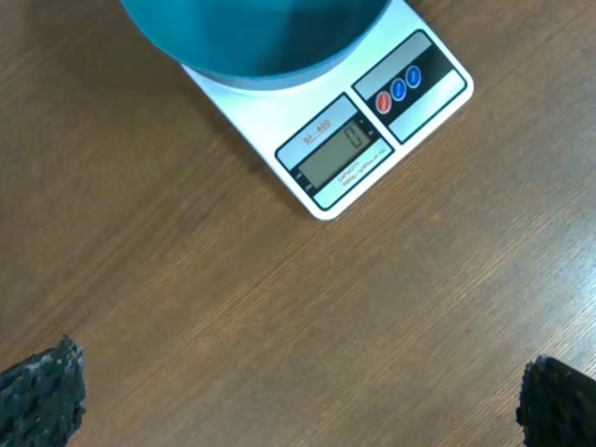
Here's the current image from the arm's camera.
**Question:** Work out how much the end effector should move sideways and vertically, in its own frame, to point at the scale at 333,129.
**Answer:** Move 0.016 metres right and 0.024 metres down.

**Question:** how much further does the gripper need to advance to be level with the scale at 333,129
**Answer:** That'd be 0.256 metres.

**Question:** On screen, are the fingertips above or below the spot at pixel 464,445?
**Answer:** The fingertips appear above the spot at pixel 464,445 in the camera image.

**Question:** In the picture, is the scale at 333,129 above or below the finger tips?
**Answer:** The scale at 333,129 appears above the finger tips in the picture.

